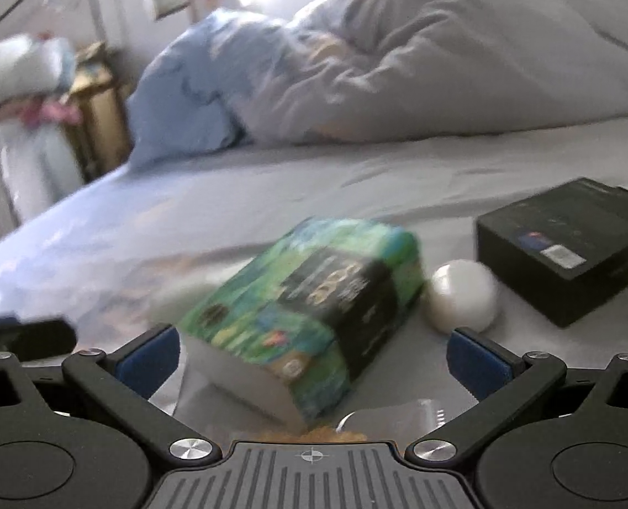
So how far is the spot at 487,148 from the spot at 417,327? Give it in m. -> 0.277
How much distance separates the camera from the spot at 417,327? Give it in m. -> 0.220
Could you tell me how far apart the spot at 612,394 and the spot at 95,488 really are? Give it in m. -> 0.096
What is the direct line distance between the spot at 122,394 and the spot at 610,480? Give it in m. -> 0.083
From where this photo was taken, how far away is the spot at 487,148? Give it in m. -> 0.411
